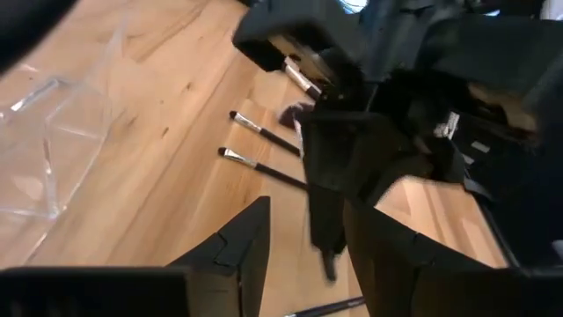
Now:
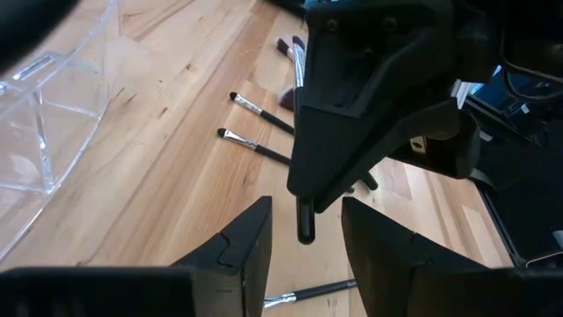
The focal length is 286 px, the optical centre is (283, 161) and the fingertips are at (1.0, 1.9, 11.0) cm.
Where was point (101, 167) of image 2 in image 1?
[104, 190]
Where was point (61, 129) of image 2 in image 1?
[66, 154]
